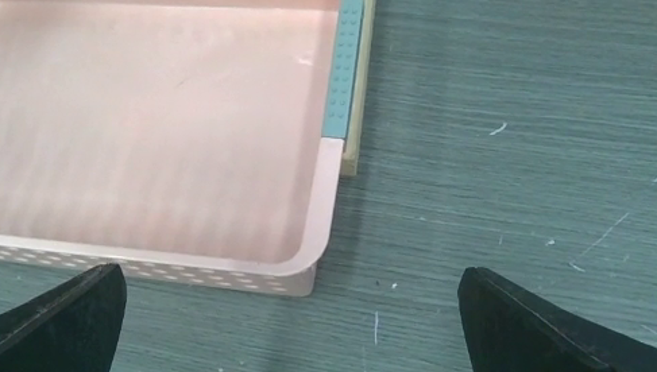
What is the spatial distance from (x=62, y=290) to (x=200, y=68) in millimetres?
282

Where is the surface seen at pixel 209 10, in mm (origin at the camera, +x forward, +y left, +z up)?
(397, 81, 119)

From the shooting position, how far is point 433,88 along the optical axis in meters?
0.36

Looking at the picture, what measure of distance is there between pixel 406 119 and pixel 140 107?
16.9cm

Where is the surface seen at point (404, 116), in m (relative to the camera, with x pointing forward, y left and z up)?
(0.357, -0.045, 0.042)

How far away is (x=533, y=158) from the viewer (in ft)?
1.11

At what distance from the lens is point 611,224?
0.32 metres

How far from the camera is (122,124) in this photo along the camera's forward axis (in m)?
0.37

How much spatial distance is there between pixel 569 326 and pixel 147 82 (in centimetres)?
33.3

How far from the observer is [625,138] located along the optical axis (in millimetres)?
340

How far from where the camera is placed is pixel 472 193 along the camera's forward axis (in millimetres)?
334

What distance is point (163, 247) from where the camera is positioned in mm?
333

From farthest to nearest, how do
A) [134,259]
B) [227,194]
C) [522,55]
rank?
[522,55] → [227,194] → [134,259]

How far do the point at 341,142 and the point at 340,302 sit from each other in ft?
0.33

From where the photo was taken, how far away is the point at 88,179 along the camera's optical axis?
13.97 inches

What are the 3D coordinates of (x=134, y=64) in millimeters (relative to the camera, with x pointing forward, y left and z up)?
(386, 130, 81)

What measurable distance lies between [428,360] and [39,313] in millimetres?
233

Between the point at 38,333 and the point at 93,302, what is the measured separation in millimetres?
27

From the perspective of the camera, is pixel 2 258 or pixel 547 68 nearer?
pixel 2 258

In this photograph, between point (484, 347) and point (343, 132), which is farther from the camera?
point (343, 132)

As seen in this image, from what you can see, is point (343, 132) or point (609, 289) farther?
point (609, 289)

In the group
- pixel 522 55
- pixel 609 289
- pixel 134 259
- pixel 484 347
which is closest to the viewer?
pixel 484 347

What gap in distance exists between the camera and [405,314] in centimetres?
31.0
